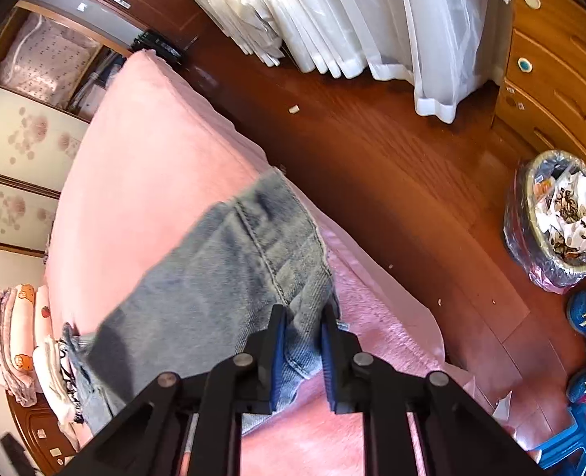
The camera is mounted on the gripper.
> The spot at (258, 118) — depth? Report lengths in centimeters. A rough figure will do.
Roughly 98 centimeters.
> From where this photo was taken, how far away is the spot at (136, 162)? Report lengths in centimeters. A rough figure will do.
Roughly 31 centimeters from the viewpoint.
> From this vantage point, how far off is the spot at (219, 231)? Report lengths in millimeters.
Depth: 169 millimeters.
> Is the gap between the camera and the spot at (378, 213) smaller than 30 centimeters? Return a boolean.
False
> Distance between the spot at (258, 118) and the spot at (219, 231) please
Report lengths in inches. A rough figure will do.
It's about 38 inches.
